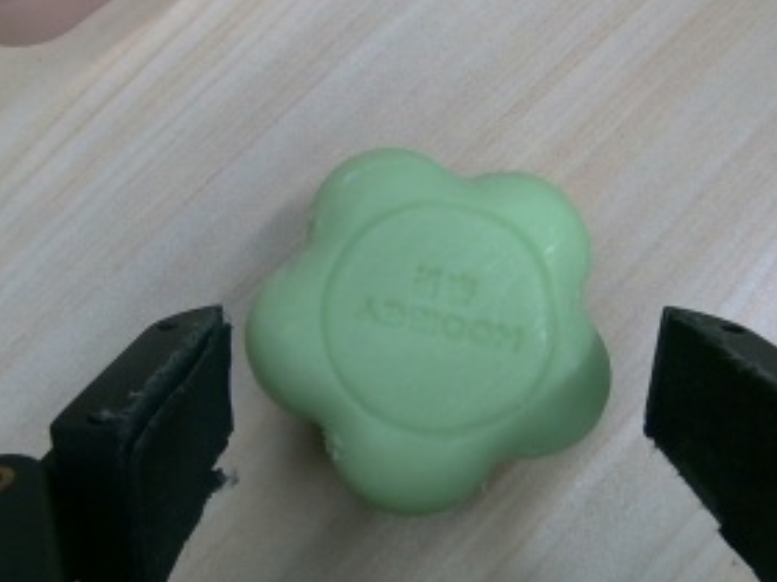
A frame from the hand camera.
The green soap is roughly 2.4 in across.
The green soap sits 3.9 in from the camera.
